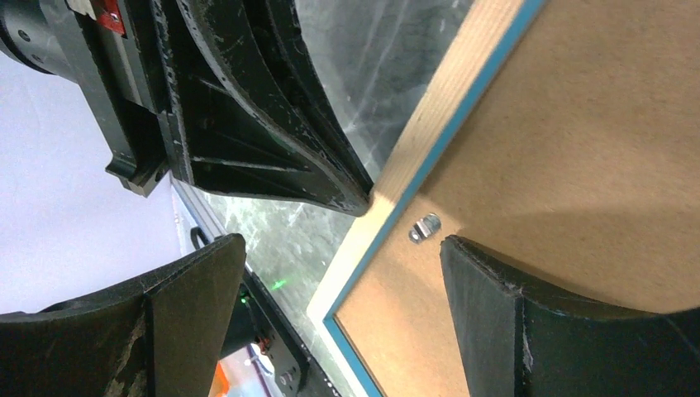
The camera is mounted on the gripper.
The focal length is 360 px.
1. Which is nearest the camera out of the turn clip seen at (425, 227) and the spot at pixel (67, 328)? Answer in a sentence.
In the depth comparison of the turn clip seen at (425, 227) and the spot at pixel (67, 328), the closer one is the spot at pixel (67, 328).
